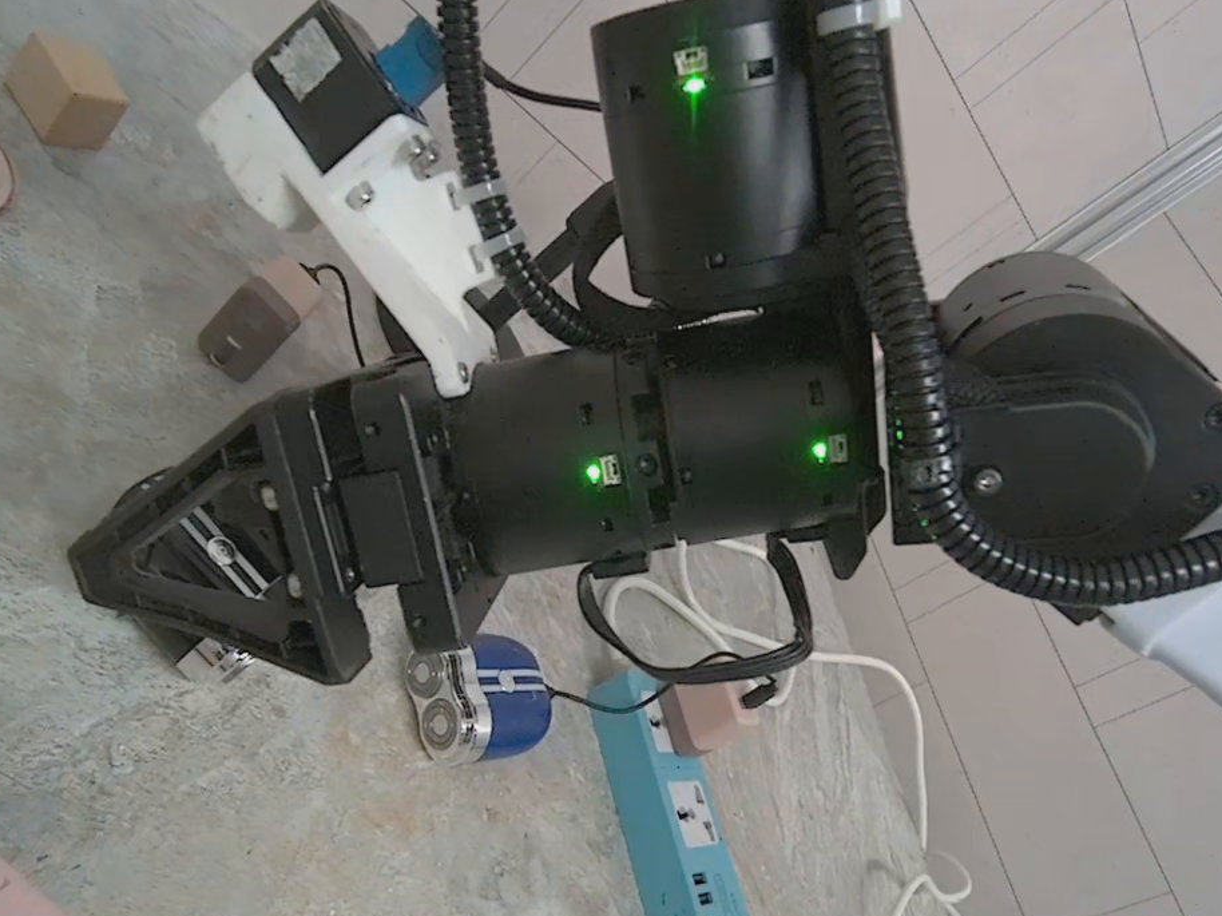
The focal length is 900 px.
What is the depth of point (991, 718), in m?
0.86
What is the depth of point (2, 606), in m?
0.27
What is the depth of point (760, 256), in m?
0.19
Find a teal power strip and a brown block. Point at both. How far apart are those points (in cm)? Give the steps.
Teal power strip: pixel (661, 784), depth ~ 45.9 cm
Brown block: pixel (63, 87), depth ~ 35.4 cm
Offset across the image ~ 36.9 cm
Depth offset = 45.9 - 35.4 = 10.5 cm
Straight-line distance = sqrt(offset across the image**2 + depth offset**2) = sqrt(36.9**2 + 10.5**2) = 38.4 cm
